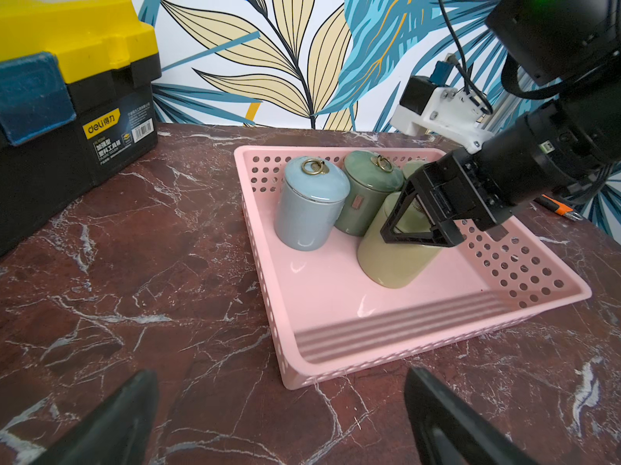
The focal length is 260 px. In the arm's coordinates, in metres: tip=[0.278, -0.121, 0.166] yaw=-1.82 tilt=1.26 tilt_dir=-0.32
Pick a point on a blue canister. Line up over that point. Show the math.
Blue canister: at (316, 188)
Spot straight below the gripper: (238, 447)
Offset right in the image: about 0.053 m
Offset up in the image: about 0.200 m
Image right, in the arm's axes = (cos(yaw), sin(yaw)) = (cos(-1.82), sin(-1.82)) = (-0.247, -0.969)
Image up, in the arm's axes = (-sin(yaw), cos(yaw)) = (0.969, -0.247)
Move = offset right * image right + offset up * image up = 0.053 * (-0.247, -0.969) + 0.200 * (0.969, -0.247) = (0.181, -0.101) m
New position = tip + move = (0.278, -0.121) + (0.181, -0.101) = (0.459, -0.222) m
Length of the move = sqrt(0.181^2 + (-0.101)^2) = 0.207 m
Lined up already (within 0.02 m)? 0.207 >= 0.02, so no
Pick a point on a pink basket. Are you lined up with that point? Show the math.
Pink basket: at (347, 325)
Spot straight below the gripper: (238, 447)
Offset right in the image: about 0.107 m
Offset up in the image: about 0.102 m
Image right, in the arm's axes = (cos(yaw), sin(yaw)) = (cos(-1.82), sin(-1.82)) = (-0.247, -0.969)
Image up, in the arm's axes = (-sin(yaw), cos(yaw)) = (0.969, -0.247)
Move = offset right * image right + offset up * image up = 0.107 * (-0.247, -0.969) + 0.102 * (0.969, -0.247) = (0.072, -0.129) m
New position = tip + move = (0.278, -0.121) + (0.072, -0.129) = (0.350, -0.250) m
Length of the move = sqrt(0.072^2 + (-0.129)^2) = 0.148 m
Lined up (within 0.02 m)? 0.148 >= 0.02, so no
